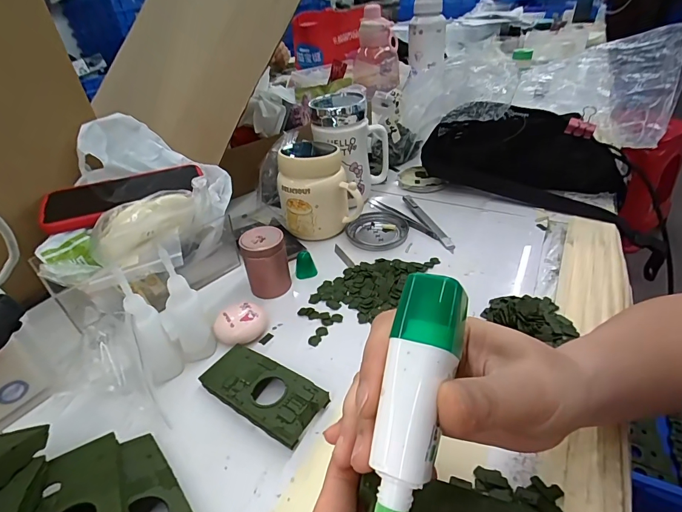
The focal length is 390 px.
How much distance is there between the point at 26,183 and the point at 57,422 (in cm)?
26.5

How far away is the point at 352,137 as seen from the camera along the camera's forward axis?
1.624 feet

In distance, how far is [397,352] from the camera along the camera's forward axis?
145 mm

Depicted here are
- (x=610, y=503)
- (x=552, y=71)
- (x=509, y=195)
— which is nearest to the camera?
(x=610, y=503)

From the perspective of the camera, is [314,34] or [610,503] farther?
[314,34]

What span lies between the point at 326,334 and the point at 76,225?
0.28m

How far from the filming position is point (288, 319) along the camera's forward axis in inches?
15.20

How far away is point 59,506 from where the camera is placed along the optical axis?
0.706 ft

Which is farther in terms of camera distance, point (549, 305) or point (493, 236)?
point (493, 236)

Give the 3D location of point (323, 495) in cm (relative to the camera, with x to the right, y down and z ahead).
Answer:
(-0.7, 9.7, 15.6)

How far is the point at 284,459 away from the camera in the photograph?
0.902 feet

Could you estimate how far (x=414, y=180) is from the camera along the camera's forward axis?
2.018 feet

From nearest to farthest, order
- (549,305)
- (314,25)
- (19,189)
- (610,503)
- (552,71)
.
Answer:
(610,503) < (549,305) < (19,189) < (552,71) < (314,25)

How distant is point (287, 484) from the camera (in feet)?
0.86

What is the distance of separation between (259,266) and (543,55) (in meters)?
1.28

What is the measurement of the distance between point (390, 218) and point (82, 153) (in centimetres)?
38.4

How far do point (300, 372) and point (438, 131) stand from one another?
0.41 metres

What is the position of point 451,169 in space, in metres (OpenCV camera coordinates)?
(0.161, -0.126, 0.562)

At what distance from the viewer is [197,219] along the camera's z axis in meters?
0.41

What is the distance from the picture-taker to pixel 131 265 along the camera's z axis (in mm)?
346

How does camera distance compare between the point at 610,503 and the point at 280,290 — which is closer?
the point at 610,503

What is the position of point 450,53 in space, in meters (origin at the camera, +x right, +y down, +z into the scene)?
(0.462, -0.857, 1.635)

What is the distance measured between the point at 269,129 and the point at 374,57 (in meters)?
0.40
